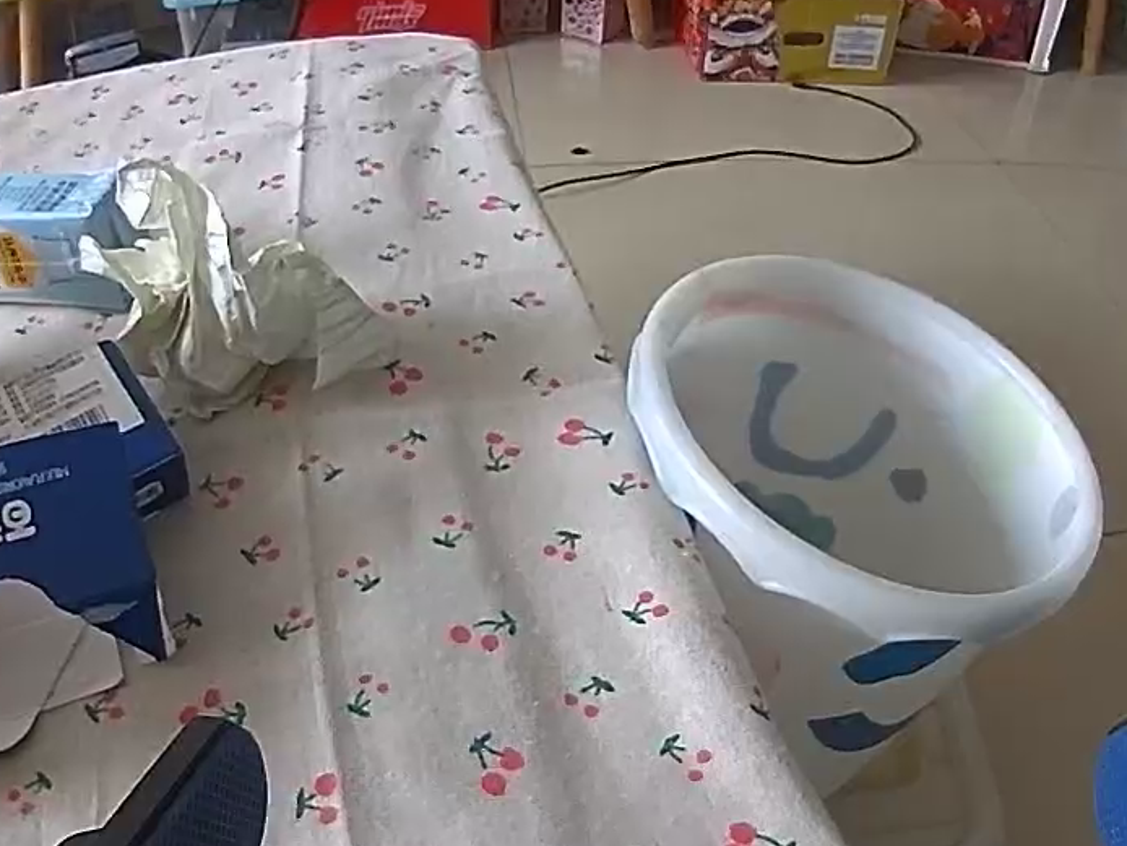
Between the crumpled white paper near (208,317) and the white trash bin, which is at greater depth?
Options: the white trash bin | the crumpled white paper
the white trash bin
